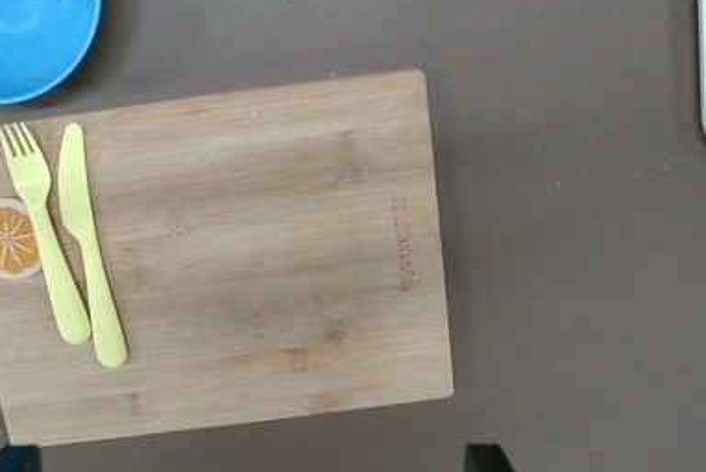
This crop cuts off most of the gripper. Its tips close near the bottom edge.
To point straight at the cutting board seen at (267, 217), the robot's hand shifts in its camera picture up.
For the TCP to aim directly at the orange seen at (0, 236), the required in-plane correction is 7.6 inches to the left and 0.1 inches up.
